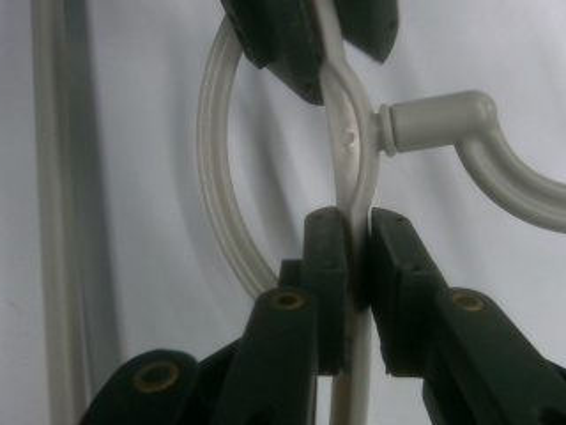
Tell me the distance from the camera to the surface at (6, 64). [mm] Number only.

142

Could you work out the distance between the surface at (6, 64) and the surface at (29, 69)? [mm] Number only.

7

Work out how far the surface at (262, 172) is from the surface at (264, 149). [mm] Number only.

9

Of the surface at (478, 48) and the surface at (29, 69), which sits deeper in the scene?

surface at (478, 48)

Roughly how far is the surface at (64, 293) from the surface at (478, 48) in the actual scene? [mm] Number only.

190

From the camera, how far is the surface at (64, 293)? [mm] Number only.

132

